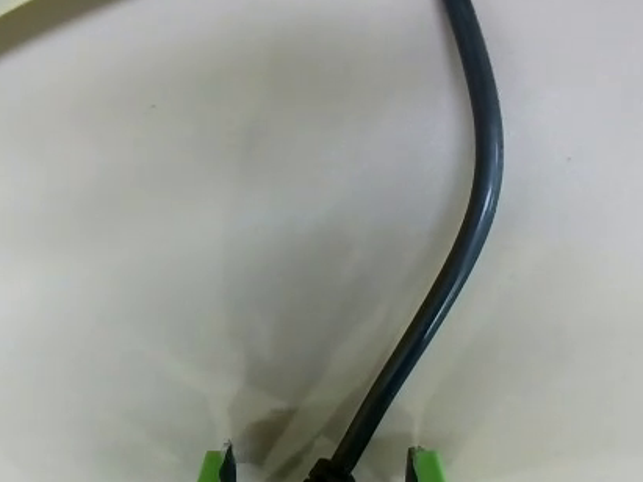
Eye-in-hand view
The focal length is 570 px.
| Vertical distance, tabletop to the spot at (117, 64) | 0 mm |
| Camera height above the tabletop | 137 mm |
